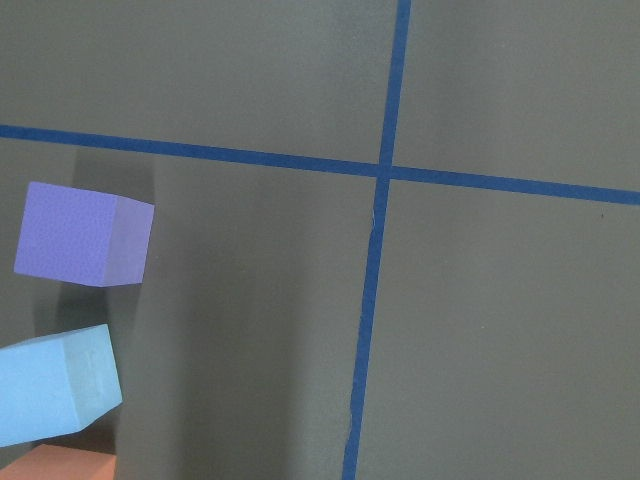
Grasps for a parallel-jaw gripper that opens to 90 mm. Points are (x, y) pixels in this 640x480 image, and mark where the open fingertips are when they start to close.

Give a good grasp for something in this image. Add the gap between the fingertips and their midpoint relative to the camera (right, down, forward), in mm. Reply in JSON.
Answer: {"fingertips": [[90, 177], [92, 293]], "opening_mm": 83, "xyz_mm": [-163, -2, 328]}

